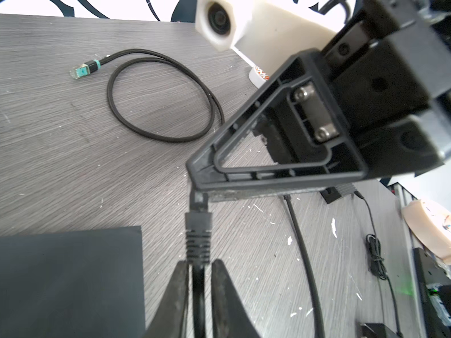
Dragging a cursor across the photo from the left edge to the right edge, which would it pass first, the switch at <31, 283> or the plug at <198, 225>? the switch
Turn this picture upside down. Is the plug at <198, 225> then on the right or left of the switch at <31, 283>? left
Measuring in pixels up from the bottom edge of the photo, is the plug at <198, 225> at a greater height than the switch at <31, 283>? yes
